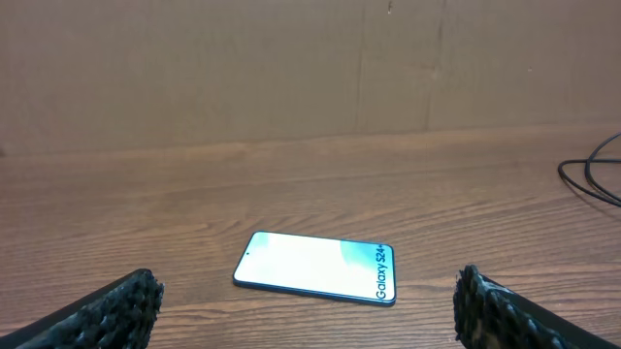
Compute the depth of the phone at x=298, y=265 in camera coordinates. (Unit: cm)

It's about 31.6 cm away.

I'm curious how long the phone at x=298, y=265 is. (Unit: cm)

It's 15.6 cm long.

